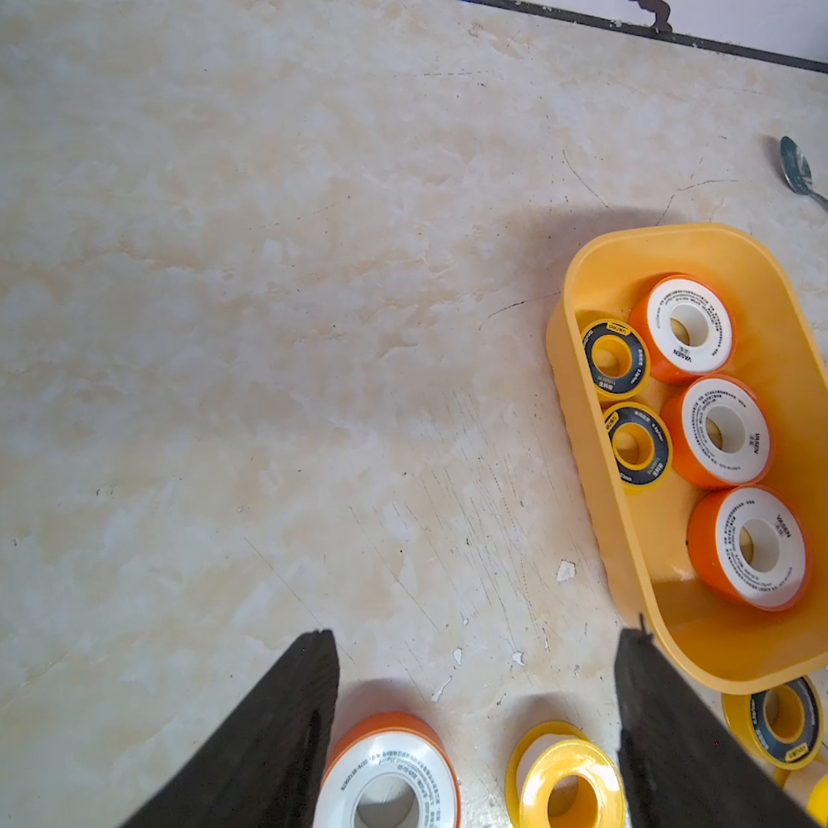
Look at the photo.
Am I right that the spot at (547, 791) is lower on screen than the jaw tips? yes
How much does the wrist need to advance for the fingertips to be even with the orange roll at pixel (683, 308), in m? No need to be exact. 0.26 meters
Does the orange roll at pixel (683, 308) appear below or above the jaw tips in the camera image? above
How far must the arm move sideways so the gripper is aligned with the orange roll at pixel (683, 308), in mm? 155 millimeters to the right
